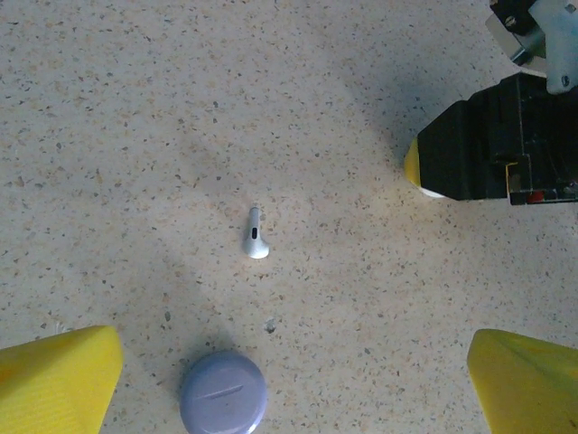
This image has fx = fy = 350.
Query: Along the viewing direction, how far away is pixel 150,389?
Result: It's roughly 20.1 cm from the lens.
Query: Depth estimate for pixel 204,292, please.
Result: It's about 21.9 cm away.
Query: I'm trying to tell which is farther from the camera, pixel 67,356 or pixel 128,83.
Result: My answer is pixel 128,83.
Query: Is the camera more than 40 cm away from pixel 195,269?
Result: no
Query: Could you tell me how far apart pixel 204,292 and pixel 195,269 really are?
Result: Roughly 1.5 cm.
